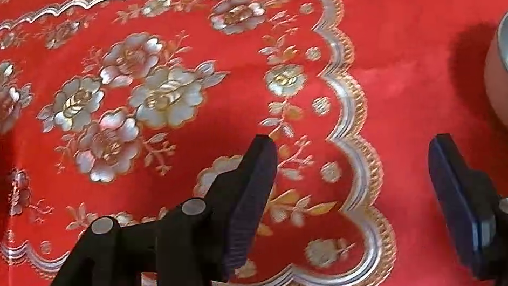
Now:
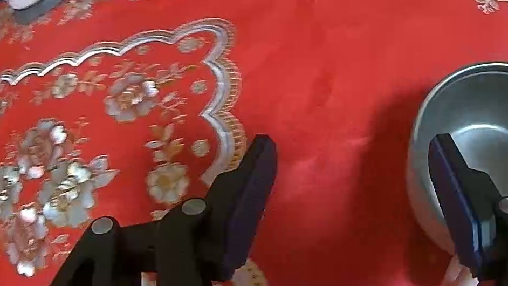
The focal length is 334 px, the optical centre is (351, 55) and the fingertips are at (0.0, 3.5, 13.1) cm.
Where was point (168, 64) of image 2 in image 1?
out of view
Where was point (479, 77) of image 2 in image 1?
out of view
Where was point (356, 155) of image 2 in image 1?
[445, 65]
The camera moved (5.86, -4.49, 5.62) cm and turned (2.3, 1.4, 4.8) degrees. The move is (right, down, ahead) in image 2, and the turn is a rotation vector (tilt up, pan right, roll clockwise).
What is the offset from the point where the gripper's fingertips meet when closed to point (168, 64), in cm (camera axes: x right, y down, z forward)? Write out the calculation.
Match in image 1: out of view, so can't triangulate
Depth ≈ 22.3 cm
Right of the camera ≈ -13.7 cm
Down from the camera ≈ 0.7 cm
From the fingertips = (right, down, depth) - fingertips = (-13.7, 0.7, 22.3) - (0.0, 3.5, 13.1) = (-13.7, -2.8, 9.2) cm
Between the fingers? no
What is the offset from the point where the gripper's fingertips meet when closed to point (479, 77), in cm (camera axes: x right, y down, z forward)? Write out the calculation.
Match in image 1: out of view, so can't triangulate
Depth ≈ 16.6 cm
Right of the camera ≈ 6.7 cm
Down from the camera ≈ 1.2 cm
From the fingertips = (right, down, depth) - fingertips = (6.7, 1.2, 16.6) - (0.0, 3.5, 13.1) = (6.7, -2.3, 3.5) cm
Between the fingers? no
